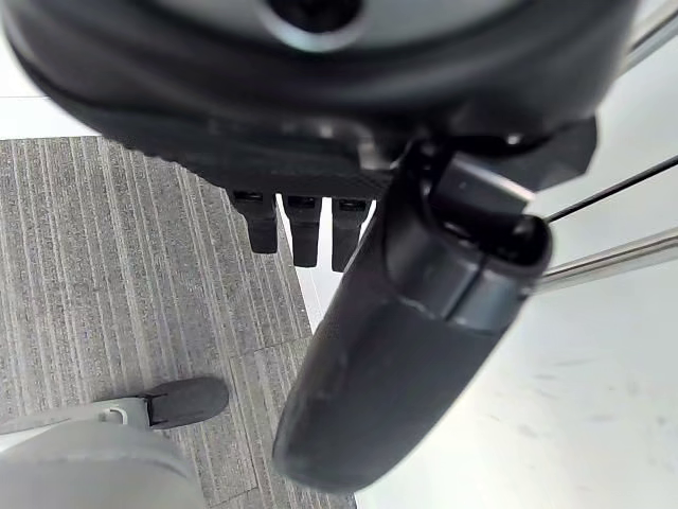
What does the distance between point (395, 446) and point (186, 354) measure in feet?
1.909

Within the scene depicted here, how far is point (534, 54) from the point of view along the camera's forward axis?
37 millimetres

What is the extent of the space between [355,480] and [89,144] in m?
0.740

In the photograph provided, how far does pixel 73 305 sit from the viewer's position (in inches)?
20.21

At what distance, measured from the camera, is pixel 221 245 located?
24.28 inches

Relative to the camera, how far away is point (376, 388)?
0.198 feet

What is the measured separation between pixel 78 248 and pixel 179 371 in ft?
0.867

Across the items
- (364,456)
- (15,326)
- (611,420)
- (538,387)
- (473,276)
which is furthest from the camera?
(15,326)

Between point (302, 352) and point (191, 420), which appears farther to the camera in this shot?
point (302, 352)

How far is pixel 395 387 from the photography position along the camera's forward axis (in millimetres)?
59

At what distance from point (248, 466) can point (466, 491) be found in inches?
16.18

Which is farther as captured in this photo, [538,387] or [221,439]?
[221,439]

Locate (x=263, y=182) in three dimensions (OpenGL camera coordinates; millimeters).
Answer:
(-24, 22, -83)

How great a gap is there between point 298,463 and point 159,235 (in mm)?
618

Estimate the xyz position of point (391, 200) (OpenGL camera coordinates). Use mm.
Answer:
(6, 11, -56)

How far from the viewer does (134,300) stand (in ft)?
1.786

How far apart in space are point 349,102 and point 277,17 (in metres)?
0.013

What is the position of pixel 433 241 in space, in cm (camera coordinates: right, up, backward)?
(1.2, 0.4, -4.9)

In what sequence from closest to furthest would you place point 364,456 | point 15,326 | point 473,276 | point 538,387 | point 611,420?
point 473,276, point 364,456, point 611,420, point 538,387, point 15,326

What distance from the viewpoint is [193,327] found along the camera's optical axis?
56.7 centimetres

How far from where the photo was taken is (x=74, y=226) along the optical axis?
538 mm

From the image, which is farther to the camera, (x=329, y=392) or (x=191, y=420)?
(x=191, y=420)

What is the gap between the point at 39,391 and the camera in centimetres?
47.6
